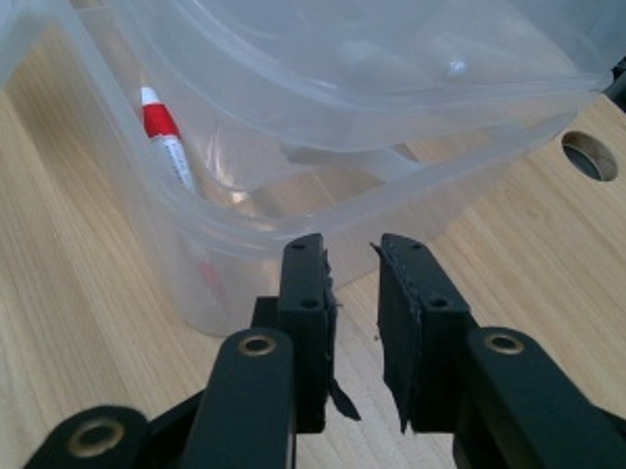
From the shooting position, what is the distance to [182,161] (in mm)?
219

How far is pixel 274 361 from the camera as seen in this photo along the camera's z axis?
0.218ft

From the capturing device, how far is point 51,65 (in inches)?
10.11

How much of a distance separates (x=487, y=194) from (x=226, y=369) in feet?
0.878

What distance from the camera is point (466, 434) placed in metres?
0.072

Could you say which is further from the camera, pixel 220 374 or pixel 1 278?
pixel 1 278

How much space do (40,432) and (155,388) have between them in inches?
1.67

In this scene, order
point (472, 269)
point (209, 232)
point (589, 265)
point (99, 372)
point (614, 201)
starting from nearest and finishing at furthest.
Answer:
point (209, 232) → point (99, 372) → point (472, 269) → point (589, 265) → point (614, 201)

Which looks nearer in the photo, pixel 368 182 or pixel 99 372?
pixel 99 372

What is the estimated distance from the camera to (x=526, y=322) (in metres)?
0.251

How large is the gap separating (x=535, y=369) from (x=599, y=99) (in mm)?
422

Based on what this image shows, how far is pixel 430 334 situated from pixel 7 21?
18.0 cm

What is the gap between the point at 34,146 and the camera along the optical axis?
22.8 cm

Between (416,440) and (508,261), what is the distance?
4.92 inches

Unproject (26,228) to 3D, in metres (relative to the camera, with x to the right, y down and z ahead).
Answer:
(-0.131, -0.003, 0.206)

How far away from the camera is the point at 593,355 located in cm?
25.2

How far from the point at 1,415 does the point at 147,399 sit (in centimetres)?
5.2

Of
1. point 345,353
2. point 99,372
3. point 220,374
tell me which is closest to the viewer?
point 220,374

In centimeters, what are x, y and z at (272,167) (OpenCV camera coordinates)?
(-2.3, -3.7, 25.6)

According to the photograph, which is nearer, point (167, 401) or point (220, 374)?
point (220, 374)

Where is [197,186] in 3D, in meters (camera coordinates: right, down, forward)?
(-0.060, -0.025, 0.237)

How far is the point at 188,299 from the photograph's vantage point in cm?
18.9

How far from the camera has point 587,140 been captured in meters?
0.362
